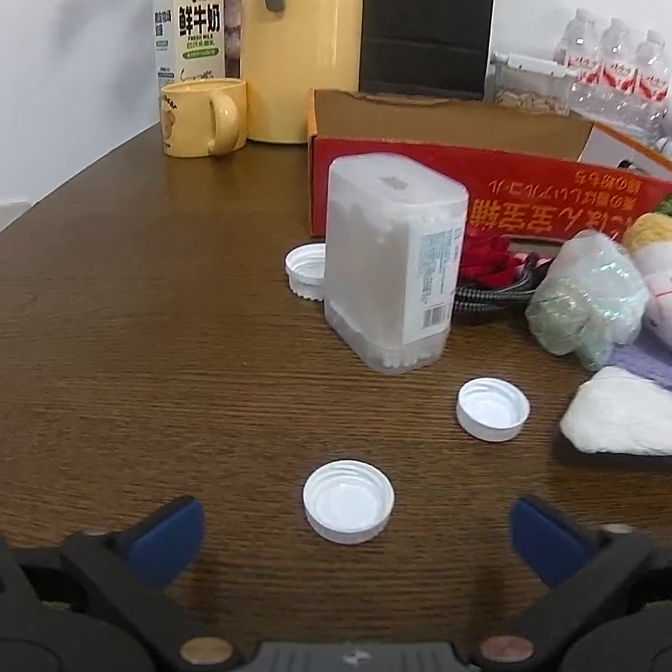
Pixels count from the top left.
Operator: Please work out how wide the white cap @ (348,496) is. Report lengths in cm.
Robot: 3.0 centimetres
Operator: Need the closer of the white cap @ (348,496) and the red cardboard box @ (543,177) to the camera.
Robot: The white cap
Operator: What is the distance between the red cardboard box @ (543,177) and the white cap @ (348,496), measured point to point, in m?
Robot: 0.263 metres
